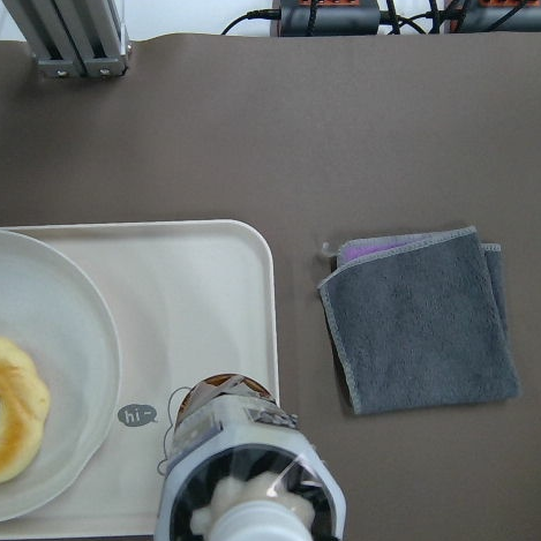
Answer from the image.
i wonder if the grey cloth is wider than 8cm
yes
